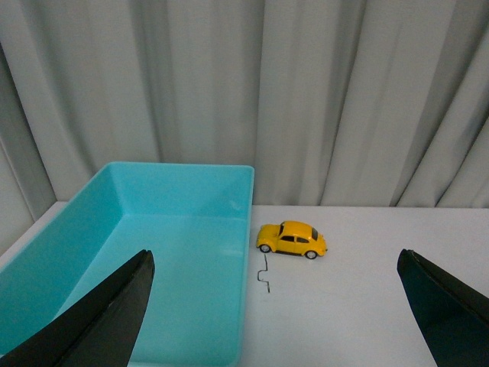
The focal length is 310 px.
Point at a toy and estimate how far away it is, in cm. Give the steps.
Pixel: (291, 237)
Edge pixels: (258, 234), (325, 243)
Size in the image = sqrt((325 - 258)^2 + (243 - 234)^2) = 68 px
Physical size ≈ 10.2 cm
Depth = focal length * physical size / size in the image = 310 * 10.2 / 68 = 46.5 cm
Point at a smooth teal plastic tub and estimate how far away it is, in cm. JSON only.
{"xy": [186, 213], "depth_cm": 54.2}
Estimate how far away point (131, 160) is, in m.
0.52
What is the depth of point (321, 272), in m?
0.44
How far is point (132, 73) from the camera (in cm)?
43.7
